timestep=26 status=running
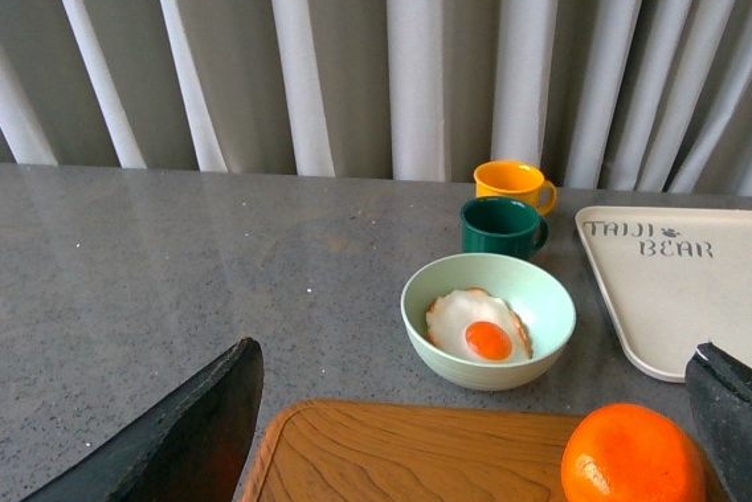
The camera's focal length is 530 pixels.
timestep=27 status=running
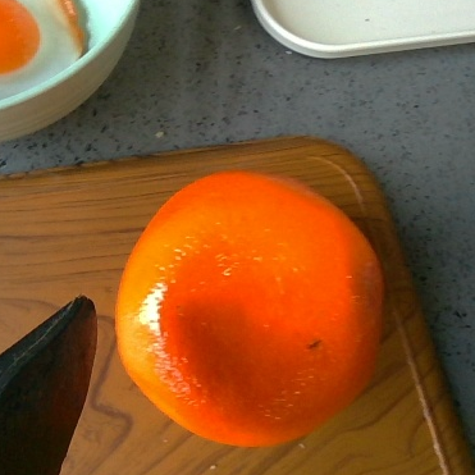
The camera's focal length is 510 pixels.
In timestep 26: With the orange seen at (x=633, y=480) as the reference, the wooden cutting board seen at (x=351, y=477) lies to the left in the picture.
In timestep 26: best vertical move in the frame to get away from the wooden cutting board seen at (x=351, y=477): up
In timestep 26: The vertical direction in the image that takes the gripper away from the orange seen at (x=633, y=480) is up.
